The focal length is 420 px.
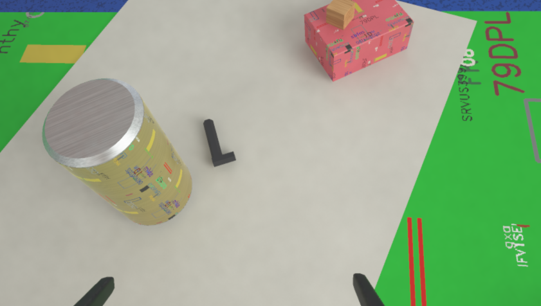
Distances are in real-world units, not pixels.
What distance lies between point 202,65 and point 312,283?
241mm

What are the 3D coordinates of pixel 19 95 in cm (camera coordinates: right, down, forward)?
(-26.3, -6.0, 44.2)

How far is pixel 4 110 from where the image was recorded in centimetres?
43.4

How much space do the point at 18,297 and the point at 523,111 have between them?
45.4 centimetres

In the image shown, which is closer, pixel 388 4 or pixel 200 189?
pixel 200 189

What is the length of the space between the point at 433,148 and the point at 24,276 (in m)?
0.360

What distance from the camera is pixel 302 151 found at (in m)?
0.374

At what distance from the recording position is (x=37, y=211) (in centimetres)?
37.4

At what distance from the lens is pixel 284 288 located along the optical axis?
322 mm

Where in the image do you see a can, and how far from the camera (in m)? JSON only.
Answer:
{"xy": [118, 150], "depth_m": 0.253}

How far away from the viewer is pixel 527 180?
343 millimetres

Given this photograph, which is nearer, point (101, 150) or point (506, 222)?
point (101, 150)

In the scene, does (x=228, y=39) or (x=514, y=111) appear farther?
(x=228, y=39)

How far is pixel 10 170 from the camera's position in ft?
1.304

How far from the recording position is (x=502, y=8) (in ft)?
4.959

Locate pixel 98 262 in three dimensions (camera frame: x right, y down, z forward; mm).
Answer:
(-142, 90, 347)

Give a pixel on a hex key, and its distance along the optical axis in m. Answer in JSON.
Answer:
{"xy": [215, 145], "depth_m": 0.376}

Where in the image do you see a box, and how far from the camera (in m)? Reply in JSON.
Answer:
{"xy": [361, 36], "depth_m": 0.378}

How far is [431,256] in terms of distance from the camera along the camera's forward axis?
1.061ft

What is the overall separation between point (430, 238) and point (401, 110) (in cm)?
11.8

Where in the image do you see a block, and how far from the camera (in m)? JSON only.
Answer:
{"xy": [340, 13], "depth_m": 0.369}
